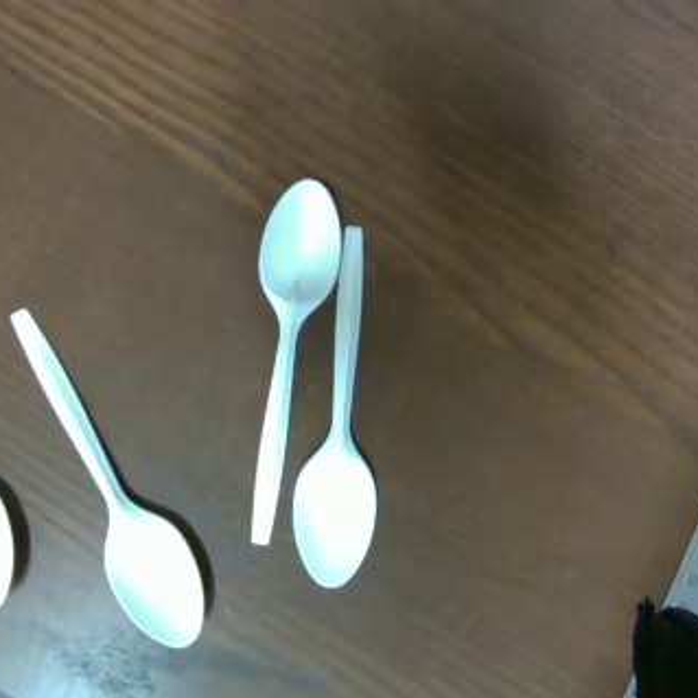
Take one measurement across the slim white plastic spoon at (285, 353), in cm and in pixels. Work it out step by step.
Real size ≈ 16.9 cm
Edges: (258, 544), (310, 180)
Apparent size = sqrt((310 - 258)^2 + (544 - 180)^2) = 368 px
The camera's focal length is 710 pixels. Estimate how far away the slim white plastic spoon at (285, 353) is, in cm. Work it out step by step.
Depth = focal length * real size / apparent size = 710 * 16.9 / 368 = 32.6 cm
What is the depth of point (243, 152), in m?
0.345
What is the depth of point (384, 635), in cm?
32.7
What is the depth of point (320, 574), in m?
0.314
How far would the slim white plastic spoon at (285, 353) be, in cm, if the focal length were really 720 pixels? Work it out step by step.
Depth = focal length * real size / apparent size = 720 * 16.9 / 368 = 33.1 cm
